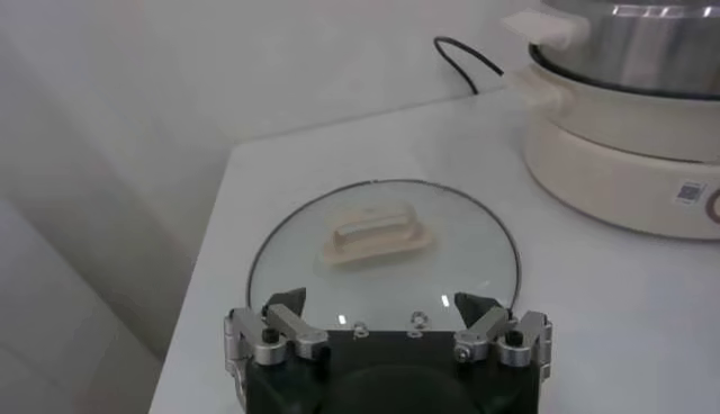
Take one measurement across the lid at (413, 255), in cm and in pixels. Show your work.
Physical span ≈ 28.3 cm
Edges: (258, 255), (516, 255)
Span in pixels = 516 − 258 = 258 px
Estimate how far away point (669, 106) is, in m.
0.29
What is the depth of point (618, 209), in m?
0.37
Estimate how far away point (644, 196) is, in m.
0.34
